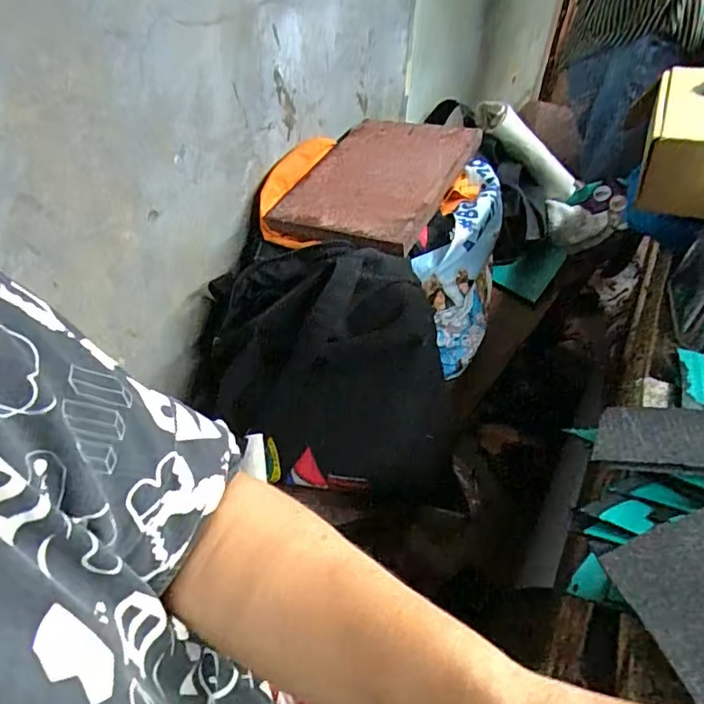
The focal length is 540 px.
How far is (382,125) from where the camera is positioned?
2.493 ft

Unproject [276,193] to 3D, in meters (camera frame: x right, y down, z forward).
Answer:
(-0.095, -0.199, 0.673)

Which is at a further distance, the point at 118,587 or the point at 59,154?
the point at 59,154

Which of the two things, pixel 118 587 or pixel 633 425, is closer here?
pixel 118 587

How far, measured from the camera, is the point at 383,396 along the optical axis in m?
0.554

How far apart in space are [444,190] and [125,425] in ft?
1.708

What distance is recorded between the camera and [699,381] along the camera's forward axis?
0.401 meters

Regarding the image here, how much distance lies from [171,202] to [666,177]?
47.9 centimetres

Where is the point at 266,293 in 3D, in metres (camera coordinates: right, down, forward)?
(-0.098, -0.067, 0.611)

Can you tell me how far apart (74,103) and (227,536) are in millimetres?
373

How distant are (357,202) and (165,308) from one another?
260 mm

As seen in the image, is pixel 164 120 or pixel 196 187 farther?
pixel 196 187

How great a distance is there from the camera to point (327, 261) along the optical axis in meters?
0.575

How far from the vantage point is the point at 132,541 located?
0.245 metres

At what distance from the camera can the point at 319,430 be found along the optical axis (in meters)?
0.568

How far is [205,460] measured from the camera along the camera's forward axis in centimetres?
27.5

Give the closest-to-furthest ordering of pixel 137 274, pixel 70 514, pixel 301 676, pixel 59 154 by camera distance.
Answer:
pixel 70 514
pixel 301 676
pixel 59 154
pixel 137 274

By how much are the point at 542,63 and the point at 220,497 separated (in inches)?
71.92

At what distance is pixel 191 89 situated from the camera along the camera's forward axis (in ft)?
1.714

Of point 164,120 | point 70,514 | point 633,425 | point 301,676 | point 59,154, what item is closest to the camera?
point 70,514

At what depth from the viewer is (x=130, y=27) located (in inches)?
18.11

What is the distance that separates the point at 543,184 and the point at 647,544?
75.2cm

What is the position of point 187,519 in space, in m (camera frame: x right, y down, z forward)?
(-0.081, 0.083, 0.264)
